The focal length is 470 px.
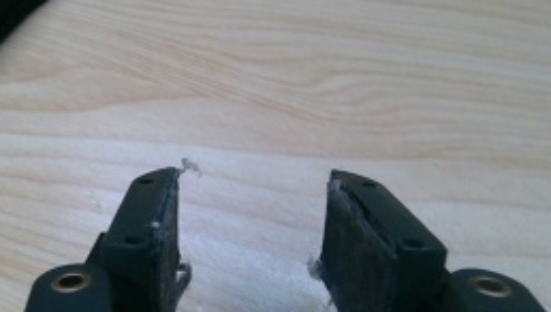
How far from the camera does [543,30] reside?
18.8 centimetres

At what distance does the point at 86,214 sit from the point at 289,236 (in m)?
0.062

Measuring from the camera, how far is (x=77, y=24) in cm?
19.3

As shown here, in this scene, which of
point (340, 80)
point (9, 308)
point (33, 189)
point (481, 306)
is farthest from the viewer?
point (340, 80)

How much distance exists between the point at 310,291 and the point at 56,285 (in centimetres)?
7.5

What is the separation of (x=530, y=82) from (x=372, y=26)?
5.8 centimetres

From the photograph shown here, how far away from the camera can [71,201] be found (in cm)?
13.9

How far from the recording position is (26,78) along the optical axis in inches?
6.81

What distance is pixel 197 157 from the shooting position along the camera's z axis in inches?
5.91

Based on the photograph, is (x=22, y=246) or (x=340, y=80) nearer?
(x=22, y=246)

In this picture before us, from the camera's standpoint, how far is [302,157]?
5.94 inches

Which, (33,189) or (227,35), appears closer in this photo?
(33,189)

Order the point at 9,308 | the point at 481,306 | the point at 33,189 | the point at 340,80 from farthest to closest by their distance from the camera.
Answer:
1. the point at 340,80
2. the point at 33,189
3. the point at 9,308
4. the point at 481,306

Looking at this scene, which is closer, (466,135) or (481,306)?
(481,306)

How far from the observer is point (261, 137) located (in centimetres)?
15.6

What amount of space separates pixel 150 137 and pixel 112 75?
36mm

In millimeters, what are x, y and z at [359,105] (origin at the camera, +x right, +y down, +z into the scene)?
(28, -17, 165)

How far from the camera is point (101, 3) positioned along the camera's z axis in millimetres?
202

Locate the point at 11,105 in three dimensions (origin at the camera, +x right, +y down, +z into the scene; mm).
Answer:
(-98, -19, 164)

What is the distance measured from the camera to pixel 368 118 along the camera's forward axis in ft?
0.529

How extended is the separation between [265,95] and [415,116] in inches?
1.98

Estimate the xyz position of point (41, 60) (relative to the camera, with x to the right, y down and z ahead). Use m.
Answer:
(-0.094, -0.038, 0.179)

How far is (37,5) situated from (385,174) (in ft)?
0.541
